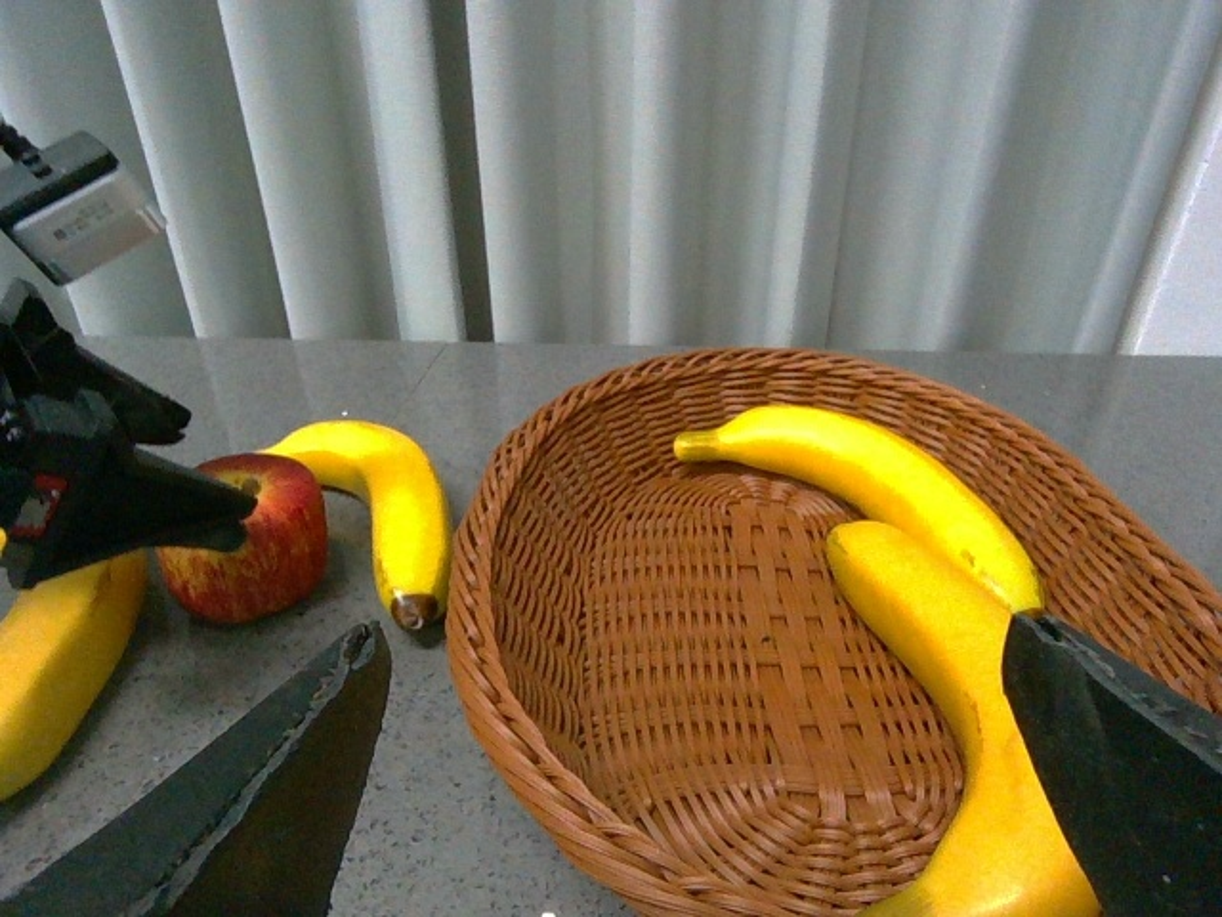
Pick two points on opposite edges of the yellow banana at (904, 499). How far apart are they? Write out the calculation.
True size ≈ 15.9 cm
Edges: (730, 420), (1026, 554)
Size in the image = √((1026 - 730)² + (554 - 420)²) = 325 px
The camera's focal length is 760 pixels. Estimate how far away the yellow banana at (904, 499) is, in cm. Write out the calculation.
Depth = focal length · true size / size in the image = 760 · 15.9 / 325 = 37.2 cm
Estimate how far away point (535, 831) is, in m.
0.249
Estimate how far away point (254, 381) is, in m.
0.569
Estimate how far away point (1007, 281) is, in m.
0.629
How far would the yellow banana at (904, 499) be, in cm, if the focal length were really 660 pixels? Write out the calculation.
Depth = focal length · true size / size in the image = 660 · 15.9 / 325 = 32.3 cm
